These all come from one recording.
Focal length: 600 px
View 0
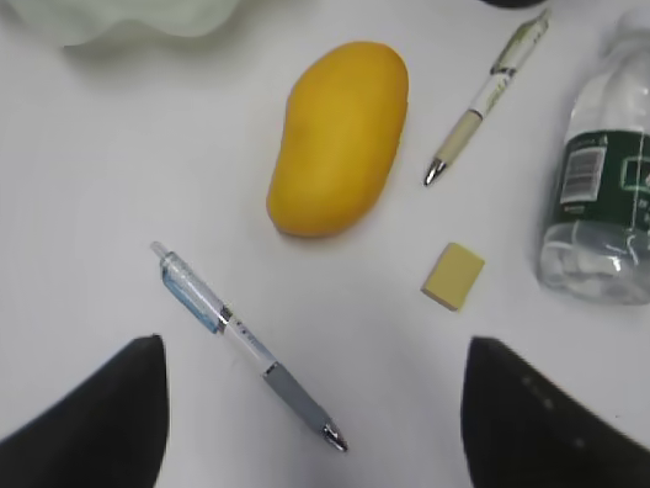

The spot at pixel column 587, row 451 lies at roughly 8 centimetres from the camera.
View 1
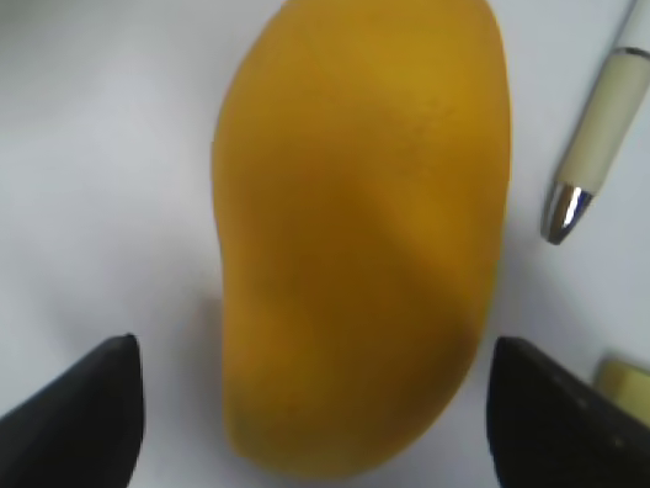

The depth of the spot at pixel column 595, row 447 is 8 centimetres.
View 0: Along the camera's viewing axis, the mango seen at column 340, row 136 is 30 centimetres out.
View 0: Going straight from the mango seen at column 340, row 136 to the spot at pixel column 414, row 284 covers 10 centimetres.
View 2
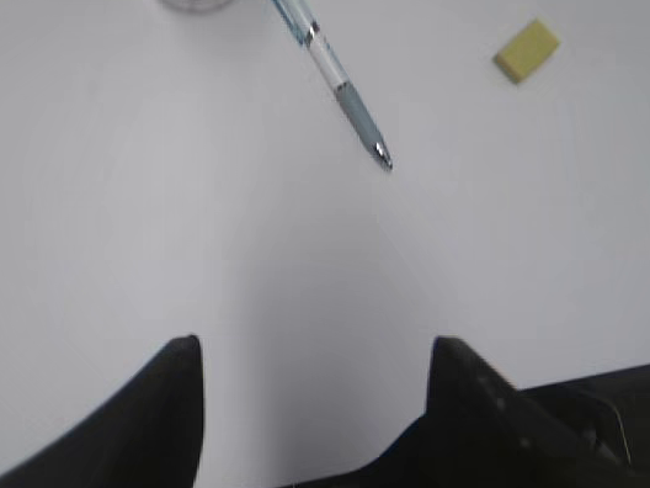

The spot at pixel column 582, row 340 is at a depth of 36 centimetres.
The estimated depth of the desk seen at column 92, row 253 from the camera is 33 centimetres.
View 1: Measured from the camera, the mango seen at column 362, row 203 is 11 centimetres away.
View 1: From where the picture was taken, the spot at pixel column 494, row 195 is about 12 centimetres away.
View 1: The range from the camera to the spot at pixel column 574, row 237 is 17 centimetres.
